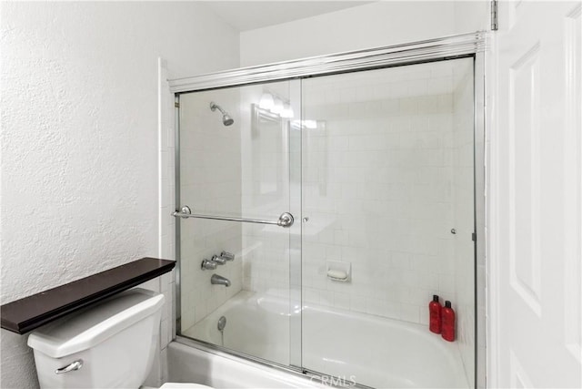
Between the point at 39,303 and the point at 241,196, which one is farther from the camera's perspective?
the point at 241,196

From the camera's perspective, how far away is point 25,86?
38.2 inches

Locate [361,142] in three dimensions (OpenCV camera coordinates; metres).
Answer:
(0.42, -0.31, 1.68)

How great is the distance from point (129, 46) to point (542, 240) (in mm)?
1683

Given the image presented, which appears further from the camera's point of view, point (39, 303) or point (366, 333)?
point (366, 333)

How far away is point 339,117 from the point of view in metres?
1.69

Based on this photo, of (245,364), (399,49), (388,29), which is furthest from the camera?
(388,29)

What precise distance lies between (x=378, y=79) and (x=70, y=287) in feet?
5.12

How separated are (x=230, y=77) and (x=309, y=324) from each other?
1.41 meters

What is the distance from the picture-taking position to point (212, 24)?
1.92 metres

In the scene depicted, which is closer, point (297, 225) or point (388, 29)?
point (297, 225)

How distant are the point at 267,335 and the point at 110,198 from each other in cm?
107

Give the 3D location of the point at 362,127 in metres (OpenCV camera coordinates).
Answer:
(0.42, -0.40, 1.68)

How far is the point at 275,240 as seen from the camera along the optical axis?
159 cm

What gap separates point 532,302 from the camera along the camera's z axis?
0.66m

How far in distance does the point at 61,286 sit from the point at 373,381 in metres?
1.46

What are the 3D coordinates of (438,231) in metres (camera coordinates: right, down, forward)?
(0.77, 0.19, 1.49)

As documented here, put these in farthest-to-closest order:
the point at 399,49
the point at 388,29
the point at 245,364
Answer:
1. the point at 388,29
2. the point at 245,364
3. the point at 399,49

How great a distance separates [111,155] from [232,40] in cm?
137

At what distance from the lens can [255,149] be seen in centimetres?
159

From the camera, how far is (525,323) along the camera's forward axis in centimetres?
70

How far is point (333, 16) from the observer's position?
6.42ft

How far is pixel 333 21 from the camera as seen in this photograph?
6.43 ft
